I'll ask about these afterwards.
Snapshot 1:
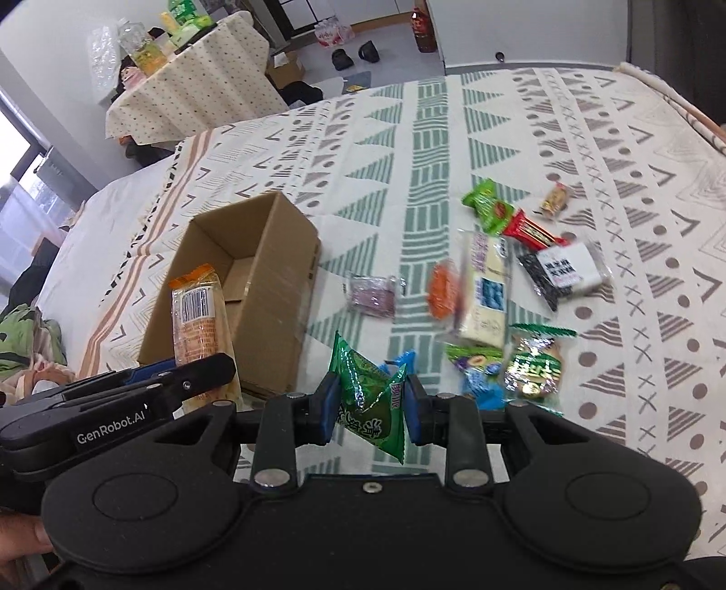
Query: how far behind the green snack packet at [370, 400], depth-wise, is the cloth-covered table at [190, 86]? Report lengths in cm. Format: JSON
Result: {"answer_cm": 58.4}
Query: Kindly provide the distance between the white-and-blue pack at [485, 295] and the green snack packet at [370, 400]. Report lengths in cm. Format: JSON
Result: {"answer_cm": 18.9}
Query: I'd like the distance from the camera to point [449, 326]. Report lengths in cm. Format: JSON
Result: {"answer_cm": 30.5}
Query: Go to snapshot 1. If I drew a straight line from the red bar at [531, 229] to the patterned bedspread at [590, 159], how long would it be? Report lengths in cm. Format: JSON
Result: {"answer_cm": 17.5}
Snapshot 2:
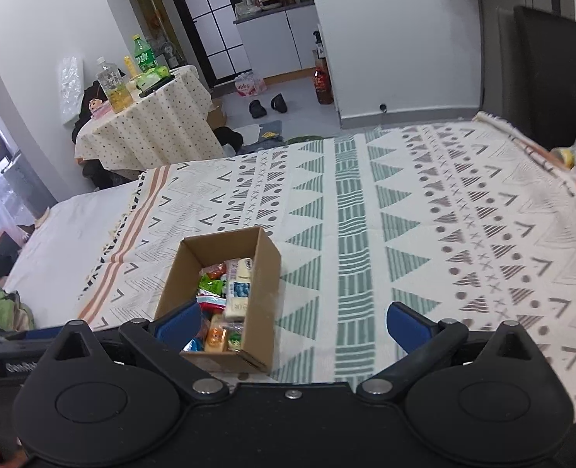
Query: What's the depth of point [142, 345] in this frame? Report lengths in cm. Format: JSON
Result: {"answer_cm": 7.0}
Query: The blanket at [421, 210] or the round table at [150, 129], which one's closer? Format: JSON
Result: {"answer": "blanket"}
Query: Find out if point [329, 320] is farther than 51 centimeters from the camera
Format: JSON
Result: {"answer": false}
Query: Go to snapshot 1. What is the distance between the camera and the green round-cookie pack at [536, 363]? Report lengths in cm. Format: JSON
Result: {"answer_cm": 24.9}
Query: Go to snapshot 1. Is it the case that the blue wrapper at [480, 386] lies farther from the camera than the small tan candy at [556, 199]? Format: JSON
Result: {"answer": false}
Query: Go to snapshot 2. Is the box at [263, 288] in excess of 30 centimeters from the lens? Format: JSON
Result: {"answer": true}
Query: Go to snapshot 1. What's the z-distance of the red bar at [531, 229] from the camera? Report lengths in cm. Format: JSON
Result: {"answer_cm": 31.0}
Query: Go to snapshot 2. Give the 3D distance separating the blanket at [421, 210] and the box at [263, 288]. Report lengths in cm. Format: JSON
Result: {"answer_cm": 32.4}
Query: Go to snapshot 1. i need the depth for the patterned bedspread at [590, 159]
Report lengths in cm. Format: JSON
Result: {"answer_cm": 35.1}
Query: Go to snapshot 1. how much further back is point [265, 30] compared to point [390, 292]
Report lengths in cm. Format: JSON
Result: {"answer_cm": 207.4}
